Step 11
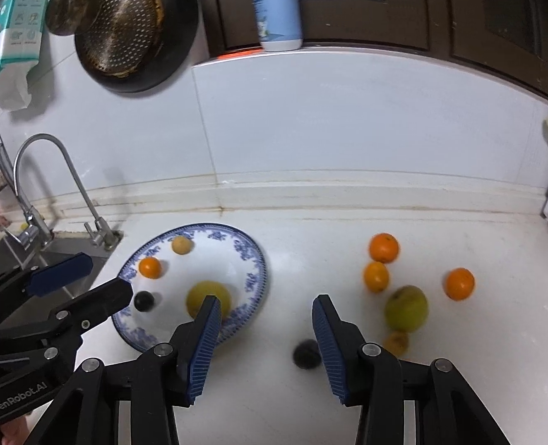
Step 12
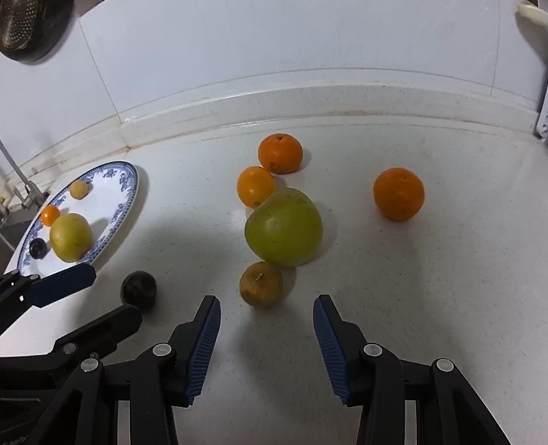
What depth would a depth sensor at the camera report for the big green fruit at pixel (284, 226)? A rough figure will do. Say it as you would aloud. One hundred forty-three millimetres.
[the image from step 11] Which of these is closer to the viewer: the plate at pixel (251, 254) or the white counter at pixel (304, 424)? The white counter.
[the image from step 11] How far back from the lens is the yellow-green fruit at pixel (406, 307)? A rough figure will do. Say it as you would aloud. Two hundred thirteen millimetres.
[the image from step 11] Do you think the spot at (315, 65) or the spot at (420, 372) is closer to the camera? The spot at (420, 372).
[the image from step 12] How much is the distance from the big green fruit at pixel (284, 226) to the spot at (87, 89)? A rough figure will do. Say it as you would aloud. Three hundred ninety-three millimetres.
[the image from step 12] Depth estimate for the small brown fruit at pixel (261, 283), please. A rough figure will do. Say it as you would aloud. One hundred forty millimetres.
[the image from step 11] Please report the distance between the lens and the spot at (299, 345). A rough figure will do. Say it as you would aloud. Two hundred nineteen millimetres.
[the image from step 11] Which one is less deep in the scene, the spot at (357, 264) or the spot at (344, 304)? The spot at (344, 304).
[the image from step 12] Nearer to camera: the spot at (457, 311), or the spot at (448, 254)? The spot at (457, 311).
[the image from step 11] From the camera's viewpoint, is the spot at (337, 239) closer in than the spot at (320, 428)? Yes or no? No.
